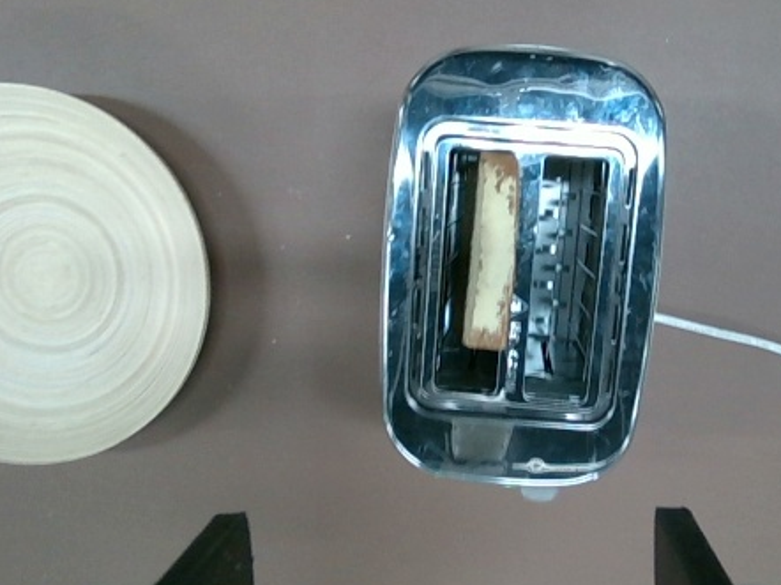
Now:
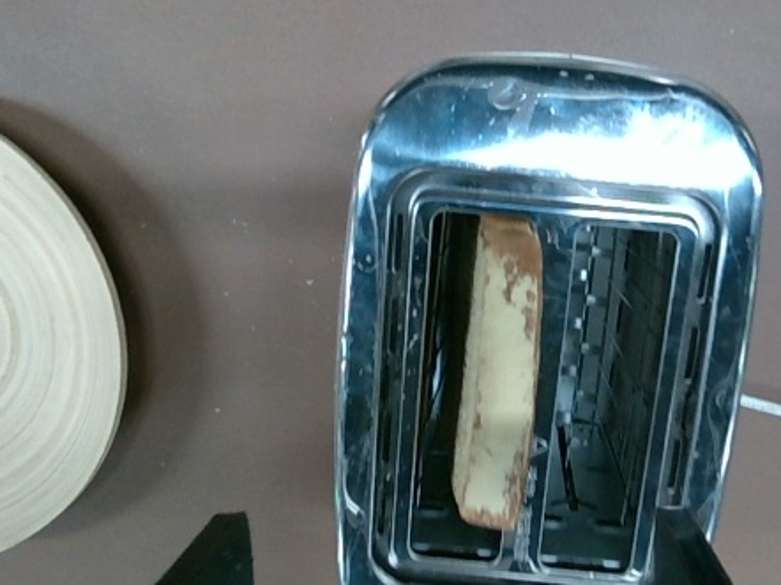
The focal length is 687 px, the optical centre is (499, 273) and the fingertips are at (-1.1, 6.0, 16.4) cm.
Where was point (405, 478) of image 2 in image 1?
[430, 333]
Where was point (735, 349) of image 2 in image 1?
[652, 237]
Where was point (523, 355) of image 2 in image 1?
[508, 223]
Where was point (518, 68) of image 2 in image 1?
[503, 53]
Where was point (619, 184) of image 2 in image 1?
[571, 129]
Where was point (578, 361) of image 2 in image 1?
[554, 278]
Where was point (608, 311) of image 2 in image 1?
[576, 242]
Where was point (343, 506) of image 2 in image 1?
[387, 355]
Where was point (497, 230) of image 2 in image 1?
[491, 153]
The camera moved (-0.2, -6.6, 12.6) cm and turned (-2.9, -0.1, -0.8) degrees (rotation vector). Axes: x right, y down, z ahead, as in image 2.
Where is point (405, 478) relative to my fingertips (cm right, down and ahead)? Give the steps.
In image 1: (430, 333)
Lens distortion: small
With the camera's turn undone = (430, 333) rotated by (2.9, 0.1, 0.8) degrees = (431, 297)
Disparity in y = 297 - 478 = -181 px
Pixels from centre = 297 - 273 = 24 px
Depth = (focal length * move down - pixels from centre * move ahead) / disparity = (687 * (-6.6) - 24 * 12.6) / (-181) = (-4534.2 - 302.4) / (-181) = -4836.6 / (-181) = 26.7 cm
Right of the camera = (x - centre x) * depth / focal length = (405 - 499) * 26.7 / 687 = -3.7 cm
Down from the camera = (y - centre y) * depth / focal length = (478 - 273) * 26.7 / 687 = 8.0 cm
From the fingertips = (right, down, depth) - fingertips = (-3.7, 8.0, 26.7) - (-1.1, 6.0, 16.4) = (-2.6, 2.0, 10.3) cm
Would the fingertips close on that exact spot? no
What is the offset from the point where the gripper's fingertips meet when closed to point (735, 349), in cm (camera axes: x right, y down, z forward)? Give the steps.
In image 1: (652, 237)
Lens distortion: small
With the camera's turn undone = (652, 237) rotated by (2.9, 0.1, 0.8) degrees = (655, 204)
Disparity in y = 204 - 349 = -145 px
Pixels from centre = 204 - 273 = -69 px
Depth = (focal length * move down - pixels from centre * move ahead) / disparity = (687 * (-6.6) - (-69) * 12.6) / (-145) = (-4534.2 - (-869.4)) / (-145) = -3664.8 / (-145) = 25.3 cm
Right of the camera = (x - centre x) * depth / focal length = (735 - 499) * 25.3 / 687 = 8.7 cm
Down from the camera = (y - centre y) * depth / focal length = (349 - 273) * 25.3 / 687 = 2.8 cm
From the fingertips = (right, down, depth) - fingertips = (8.7, 2.8, 25.3) - (-1.1, 6.0, 16.4) = (9.8, -3.2, 8.9) cm
Would the fingertips close on that exact spot? no
